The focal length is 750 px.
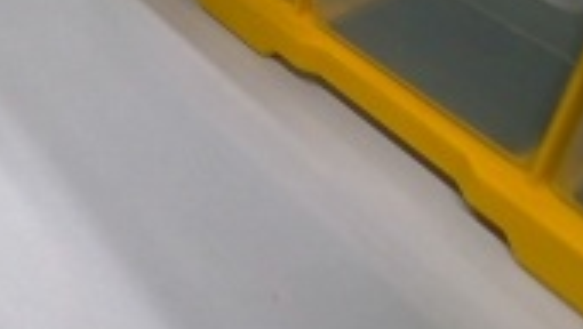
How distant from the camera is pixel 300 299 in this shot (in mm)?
250

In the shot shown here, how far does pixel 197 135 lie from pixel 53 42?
0.306 ft

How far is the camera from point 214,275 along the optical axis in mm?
254

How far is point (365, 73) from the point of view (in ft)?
0.992

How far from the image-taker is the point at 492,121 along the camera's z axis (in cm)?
27.0

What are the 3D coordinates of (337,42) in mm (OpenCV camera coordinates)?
(18, -50, 314)

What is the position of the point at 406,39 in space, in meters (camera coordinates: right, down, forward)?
(0.041, -0.046, 0.286)

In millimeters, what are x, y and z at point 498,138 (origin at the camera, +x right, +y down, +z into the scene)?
(71, -9, 271)

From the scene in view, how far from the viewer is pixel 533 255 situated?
10.33 inches

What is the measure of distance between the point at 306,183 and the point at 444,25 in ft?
0.247

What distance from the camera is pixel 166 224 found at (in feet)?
0.877

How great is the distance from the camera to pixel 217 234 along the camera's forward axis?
0.874 feet

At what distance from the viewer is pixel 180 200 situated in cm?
27.6

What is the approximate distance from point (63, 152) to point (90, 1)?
10.9cm

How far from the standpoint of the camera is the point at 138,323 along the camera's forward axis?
23.7cm
